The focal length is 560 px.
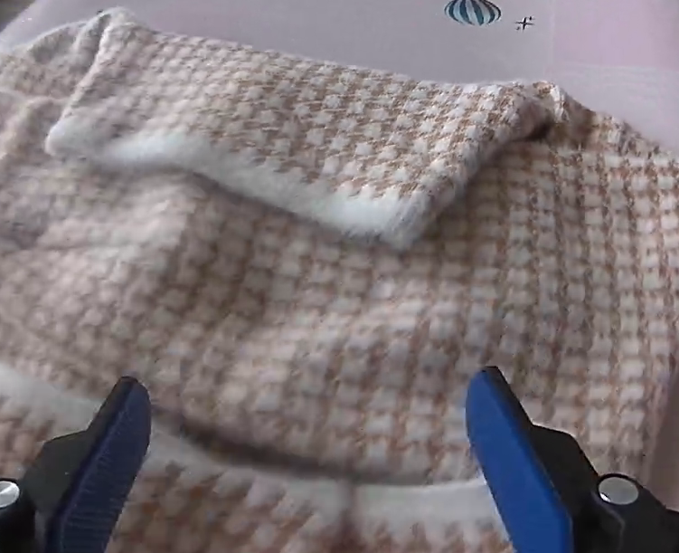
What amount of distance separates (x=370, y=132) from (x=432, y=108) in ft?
0.112

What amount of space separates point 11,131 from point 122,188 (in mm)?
96

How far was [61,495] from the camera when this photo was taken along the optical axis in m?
0.073

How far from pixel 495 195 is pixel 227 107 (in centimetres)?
13.5

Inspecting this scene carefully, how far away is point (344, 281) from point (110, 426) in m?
0.148

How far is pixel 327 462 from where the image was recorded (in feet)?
0.620

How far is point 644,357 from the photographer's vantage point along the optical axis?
20.0cm

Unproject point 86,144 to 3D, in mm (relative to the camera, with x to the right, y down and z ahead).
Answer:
(-128, -66, 256)

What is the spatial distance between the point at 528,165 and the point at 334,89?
0.340 feet

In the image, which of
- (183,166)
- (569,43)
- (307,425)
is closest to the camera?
(307,425)

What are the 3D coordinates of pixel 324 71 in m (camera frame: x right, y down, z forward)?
(-0.007, -0.108, 0.280)

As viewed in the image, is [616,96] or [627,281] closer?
[627,281]

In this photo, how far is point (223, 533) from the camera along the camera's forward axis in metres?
0.182

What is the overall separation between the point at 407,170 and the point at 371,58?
0.512 feet

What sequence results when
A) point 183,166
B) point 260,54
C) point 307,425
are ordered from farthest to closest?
point 260,54 > point 183,166 > point 307,425

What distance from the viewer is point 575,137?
264 millimetres

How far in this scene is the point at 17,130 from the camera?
278mm

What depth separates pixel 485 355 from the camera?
20.3cm

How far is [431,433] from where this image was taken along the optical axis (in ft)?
0.610

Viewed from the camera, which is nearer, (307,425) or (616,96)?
(307,425)

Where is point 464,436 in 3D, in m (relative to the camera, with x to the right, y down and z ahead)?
(0.044, 0.056, 0.185)

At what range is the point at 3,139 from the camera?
279 mm
